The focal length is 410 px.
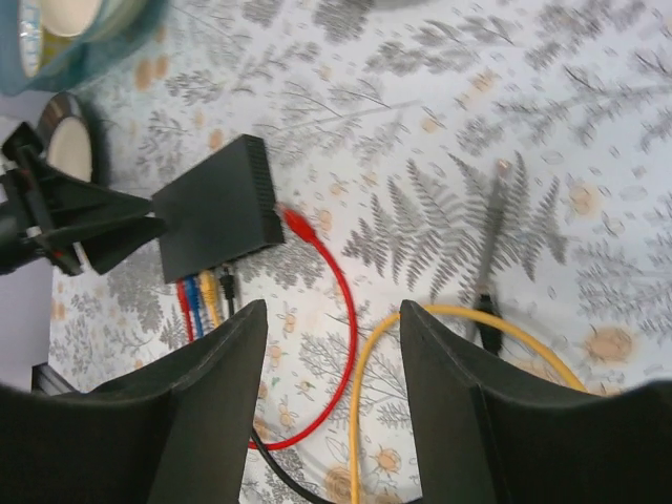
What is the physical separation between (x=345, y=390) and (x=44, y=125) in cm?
63.1

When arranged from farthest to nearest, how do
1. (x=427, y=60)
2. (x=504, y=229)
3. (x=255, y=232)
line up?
(x=255, y=232), (x=427, y=60), (x=504, y=229)

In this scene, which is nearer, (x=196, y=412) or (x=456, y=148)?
(x=196, y=412)

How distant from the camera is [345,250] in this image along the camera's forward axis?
1.071 ft

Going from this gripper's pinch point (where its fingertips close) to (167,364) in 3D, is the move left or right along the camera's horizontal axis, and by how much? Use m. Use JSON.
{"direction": "left", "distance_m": 0.035}

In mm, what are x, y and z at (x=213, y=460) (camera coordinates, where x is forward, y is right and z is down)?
(86, -26, 43)

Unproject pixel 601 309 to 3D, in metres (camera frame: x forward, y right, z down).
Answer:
(0.225, 0.146, 0.029)

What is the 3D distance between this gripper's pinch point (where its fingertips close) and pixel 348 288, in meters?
0.176

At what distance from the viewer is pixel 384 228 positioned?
30.6 cm

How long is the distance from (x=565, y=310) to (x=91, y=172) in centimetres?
57.6

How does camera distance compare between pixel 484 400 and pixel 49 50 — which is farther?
pixel 49 50

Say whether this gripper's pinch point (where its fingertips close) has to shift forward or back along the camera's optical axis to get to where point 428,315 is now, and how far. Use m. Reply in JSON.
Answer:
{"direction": "back", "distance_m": 0.024}

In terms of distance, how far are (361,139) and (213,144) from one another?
0.597 feet

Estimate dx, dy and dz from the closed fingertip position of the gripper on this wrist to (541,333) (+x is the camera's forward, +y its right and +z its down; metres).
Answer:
(0.094, 0.123, 0.026)

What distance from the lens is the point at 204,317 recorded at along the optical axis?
0.435 m

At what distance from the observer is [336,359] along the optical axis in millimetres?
333

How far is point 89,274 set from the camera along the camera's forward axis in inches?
23.53

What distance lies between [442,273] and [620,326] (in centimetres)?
10.4

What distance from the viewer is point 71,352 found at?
642 mm

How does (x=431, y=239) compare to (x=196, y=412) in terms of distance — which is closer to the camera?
(x=196, y=412)

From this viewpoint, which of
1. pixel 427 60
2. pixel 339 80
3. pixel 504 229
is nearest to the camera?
pixel 504 229

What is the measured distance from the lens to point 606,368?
0.224 m

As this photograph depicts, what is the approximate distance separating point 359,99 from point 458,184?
10.6 cm

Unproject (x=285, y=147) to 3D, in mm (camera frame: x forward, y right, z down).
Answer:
(364, -45, -96)

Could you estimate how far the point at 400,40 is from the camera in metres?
0.295

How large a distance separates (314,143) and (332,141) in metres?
0.019

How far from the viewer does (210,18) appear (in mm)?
424
